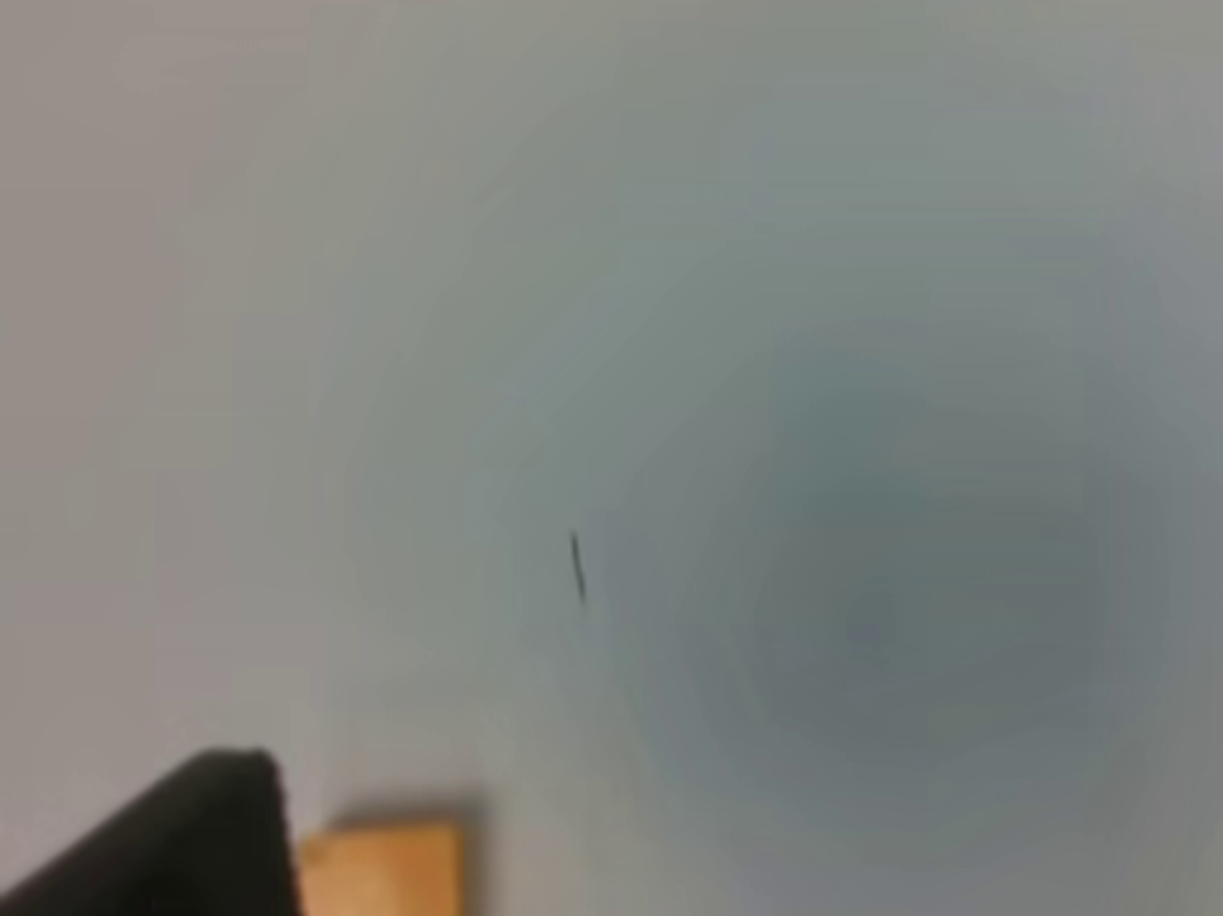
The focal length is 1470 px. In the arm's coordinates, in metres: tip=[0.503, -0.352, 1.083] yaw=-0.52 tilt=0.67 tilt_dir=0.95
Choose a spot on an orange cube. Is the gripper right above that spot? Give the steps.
Orange cube: pixel (383, 897)
Going straight down, the gripper lands at: (656, 831)
Error right in the image ≈ -0.071 m
Error up in the image ≈ -0.017 m
Image right, in the arm's axes = (cos(yaw), sin(yaw)) = (cos(-0.52), sin(-0.52)) = (0.868, -0.497)
Image up, in the arm's axes = (-sin(yaw), cos(yaw)) = (0.497, 0.868)
Move = error right · image right + error up · image up = -0.071 · (0.868, -0.497) + (-0.017) · (0.497, 0.868) = (-0.070, 0.021) m
New position = tip + move = (0.503, -0.352) + (-0.070, 0.021) = (0.433, -0.331) m
Length of the move = √((-0.070)² + 0.021²) = 0.073 m
Lined up (within 0.02 m)? 0.073 ≥ 0.02, so no
